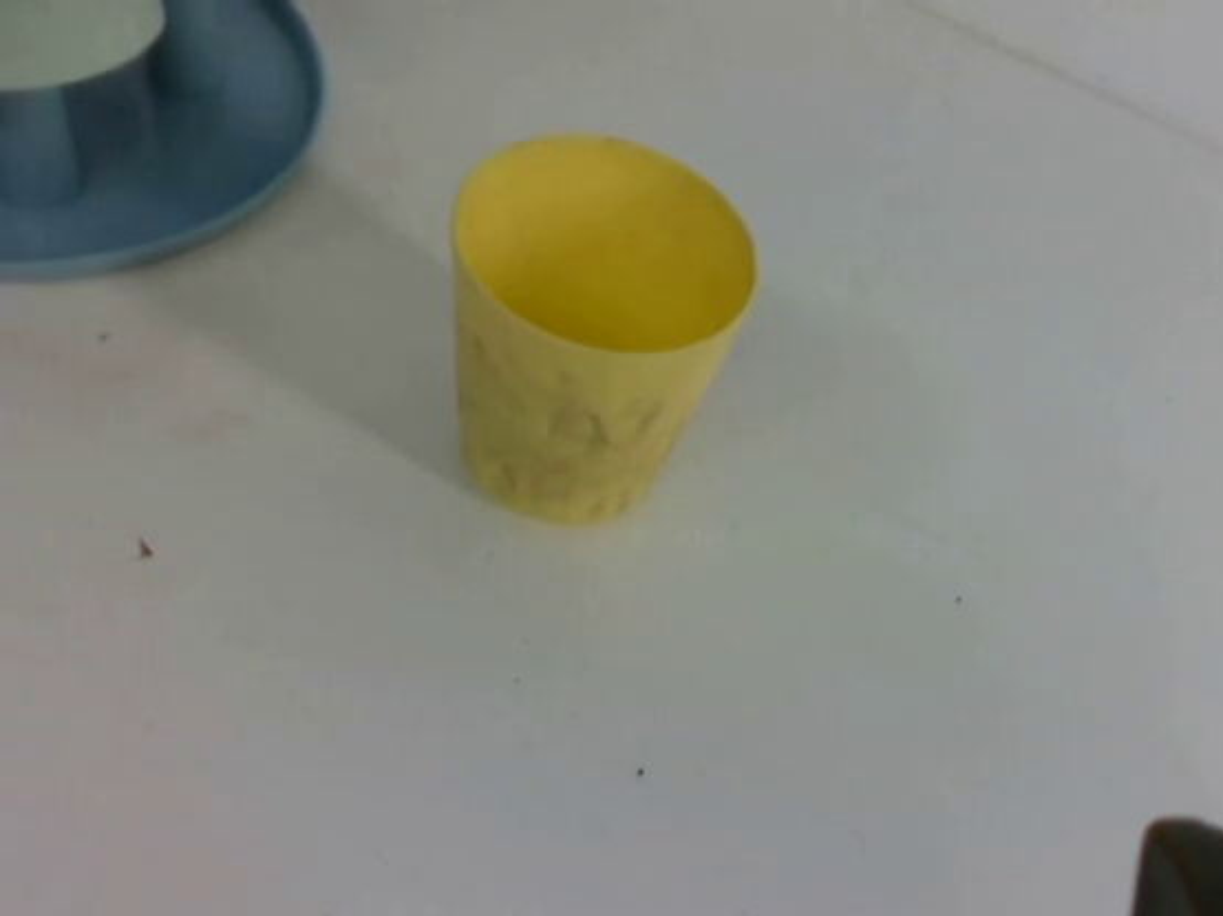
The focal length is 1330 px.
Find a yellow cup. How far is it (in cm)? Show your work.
Location: (605, 263)
Endpoints: (601, 136), (613, 516)
Span in the image = sqrt((613 - 601)^2 + (516 - 136)^2) = 380 px
True span ≈ 10.2 cm
Distance = focal length * true span / span in the image = 1330 * 10.2 / 380 = 35.7 cm
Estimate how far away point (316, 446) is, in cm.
37.6
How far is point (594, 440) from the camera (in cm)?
33.7
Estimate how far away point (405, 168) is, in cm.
44.8
